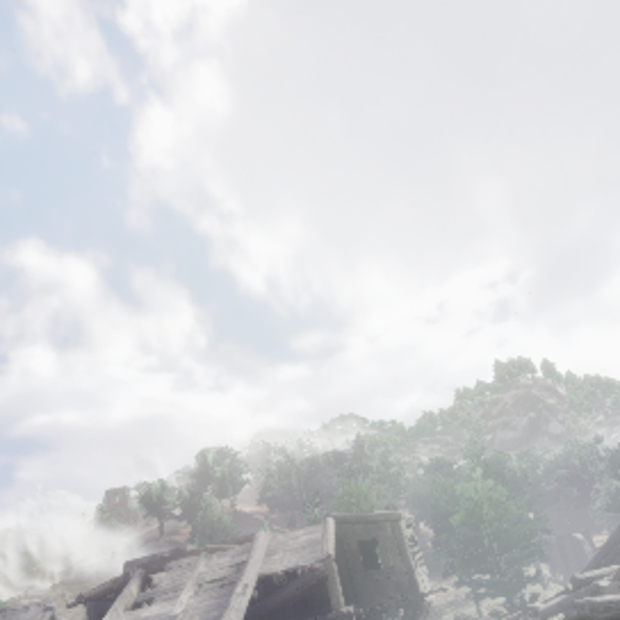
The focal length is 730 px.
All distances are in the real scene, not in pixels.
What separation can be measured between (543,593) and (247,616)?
42625 mm

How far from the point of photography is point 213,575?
936 inches

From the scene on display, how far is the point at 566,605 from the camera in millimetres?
26290

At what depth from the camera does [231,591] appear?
73.3ft

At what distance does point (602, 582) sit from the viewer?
25.7 meters

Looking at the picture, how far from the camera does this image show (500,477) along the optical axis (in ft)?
170

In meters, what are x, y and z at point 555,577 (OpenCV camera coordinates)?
(23.91, 26.28, 69.72)

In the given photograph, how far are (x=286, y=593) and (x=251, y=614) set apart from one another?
47.6 inches

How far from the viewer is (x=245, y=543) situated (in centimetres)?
2564

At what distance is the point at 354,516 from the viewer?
25230 millimetres

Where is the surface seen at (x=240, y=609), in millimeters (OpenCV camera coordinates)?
(-1867, 8484, 20573)

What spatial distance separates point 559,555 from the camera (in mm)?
68317

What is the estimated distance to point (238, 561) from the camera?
947 inches

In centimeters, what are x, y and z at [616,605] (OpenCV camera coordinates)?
(442, 429, 1029)
